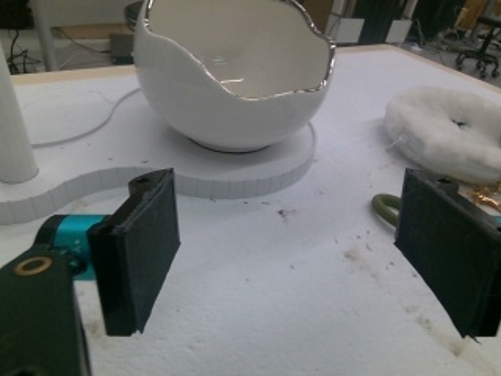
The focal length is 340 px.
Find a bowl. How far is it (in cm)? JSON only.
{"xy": [235, 74], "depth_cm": 28.4}
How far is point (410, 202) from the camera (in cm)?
10.1
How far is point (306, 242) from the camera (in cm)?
21.0
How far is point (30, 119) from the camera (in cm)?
25.4
